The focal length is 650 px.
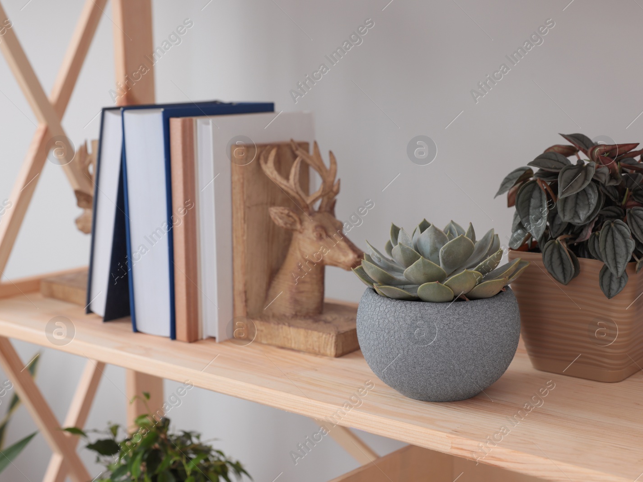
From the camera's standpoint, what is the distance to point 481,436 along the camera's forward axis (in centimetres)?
50

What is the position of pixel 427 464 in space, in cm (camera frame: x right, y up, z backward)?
(13, -28, -82)

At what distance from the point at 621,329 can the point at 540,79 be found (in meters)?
0.33

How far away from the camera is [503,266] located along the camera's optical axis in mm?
560

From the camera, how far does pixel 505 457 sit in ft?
1.59

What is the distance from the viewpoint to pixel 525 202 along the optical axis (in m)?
0.58

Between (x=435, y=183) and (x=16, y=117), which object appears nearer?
(x=435, y=183)

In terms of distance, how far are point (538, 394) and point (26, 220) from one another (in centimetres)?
128

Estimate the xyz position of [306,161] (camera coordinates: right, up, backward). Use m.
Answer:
(-0.02, 0.09, -0.75)

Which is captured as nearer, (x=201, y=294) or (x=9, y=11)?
(x=201, y=294)

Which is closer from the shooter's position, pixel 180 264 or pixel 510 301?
pixel 510 301

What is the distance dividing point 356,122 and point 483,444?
0.55 m

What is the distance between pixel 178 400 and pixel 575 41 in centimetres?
92

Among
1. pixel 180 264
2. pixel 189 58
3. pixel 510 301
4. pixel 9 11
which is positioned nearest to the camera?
pixel 510 301

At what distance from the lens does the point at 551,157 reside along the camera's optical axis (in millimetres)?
579

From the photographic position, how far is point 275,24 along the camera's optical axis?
1.01m

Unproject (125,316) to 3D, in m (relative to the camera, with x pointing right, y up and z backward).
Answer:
(-0.25, -0.10, -0.85)

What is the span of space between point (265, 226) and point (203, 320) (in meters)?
0.13

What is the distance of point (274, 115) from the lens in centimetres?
76

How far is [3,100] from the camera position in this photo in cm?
148

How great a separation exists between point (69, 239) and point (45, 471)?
0.61 metres

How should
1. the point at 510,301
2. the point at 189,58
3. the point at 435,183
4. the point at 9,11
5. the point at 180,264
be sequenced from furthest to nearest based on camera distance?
the point at 9,11 → the point at 189,58 → the point at 435,183 → the point at 180,264 → the point at 510,301

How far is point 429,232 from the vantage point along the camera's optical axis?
552mm
